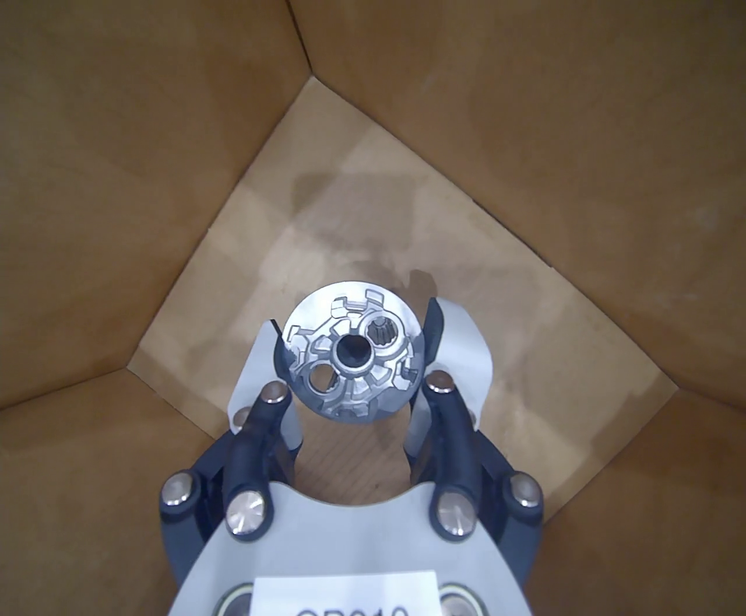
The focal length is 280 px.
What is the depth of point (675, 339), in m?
0.13
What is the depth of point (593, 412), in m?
0.17
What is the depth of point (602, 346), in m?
0.17
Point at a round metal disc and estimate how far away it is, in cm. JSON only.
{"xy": [353, 332], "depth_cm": 10.3}
